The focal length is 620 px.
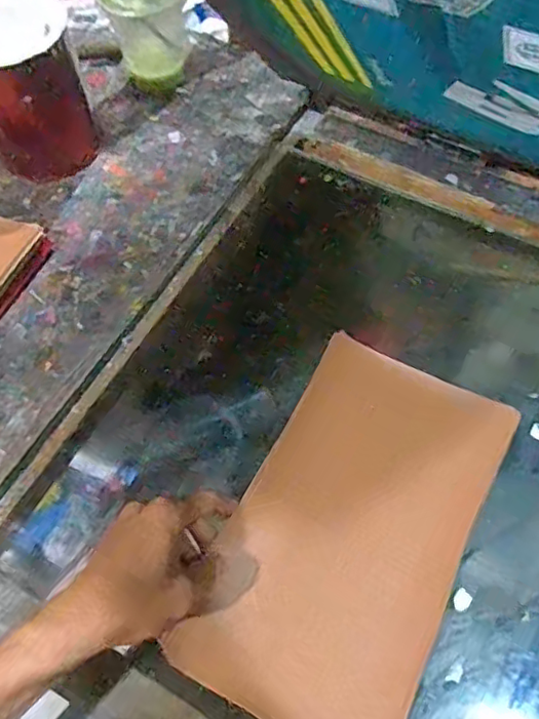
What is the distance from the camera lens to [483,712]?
1.339 ft

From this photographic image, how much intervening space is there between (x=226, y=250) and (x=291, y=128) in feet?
0.577

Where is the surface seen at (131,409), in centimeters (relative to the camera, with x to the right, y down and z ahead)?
(-11.6, 4.2, 52.5)

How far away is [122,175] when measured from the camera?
2.080 feet

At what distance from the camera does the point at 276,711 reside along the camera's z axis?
0.413m

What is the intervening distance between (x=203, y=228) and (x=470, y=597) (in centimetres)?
39.5

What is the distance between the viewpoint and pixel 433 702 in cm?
41.0

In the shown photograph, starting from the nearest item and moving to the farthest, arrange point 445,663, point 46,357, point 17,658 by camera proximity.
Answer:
point 17,658, point 445,663, point 46,357

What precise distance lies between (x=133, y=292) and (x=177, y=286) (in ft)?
0.130

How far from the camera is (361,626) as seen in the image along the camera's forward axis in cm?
41.8

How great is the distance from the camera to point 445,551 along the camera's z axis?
1.432 feet

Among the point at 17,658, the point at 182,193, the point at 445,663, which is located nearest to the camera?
the point at 17,658

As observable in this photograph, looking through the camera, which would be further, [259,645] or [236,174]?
[236,174]

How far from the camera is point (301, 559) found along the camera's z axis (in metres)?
0.434

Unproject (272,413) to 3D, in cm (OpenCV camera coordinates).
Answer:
(0.2, 4.6, 53.0)

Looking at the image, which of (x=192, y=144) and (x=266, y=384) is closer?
(x=266, y=384)

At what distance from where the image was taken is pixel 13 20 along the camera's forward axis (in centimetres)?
53.4

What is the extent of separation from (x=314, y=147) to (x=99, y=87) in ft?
0.817

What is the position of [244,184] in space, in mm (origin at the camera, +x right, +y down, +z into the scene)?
(-25, -178, 631)

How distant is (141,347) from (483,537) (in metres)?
0.317

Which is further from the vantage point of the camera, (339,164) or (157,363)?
(339,164)

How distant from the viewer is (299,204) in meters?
0.625

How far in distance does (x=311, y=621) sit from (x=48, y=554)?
0.204 meters
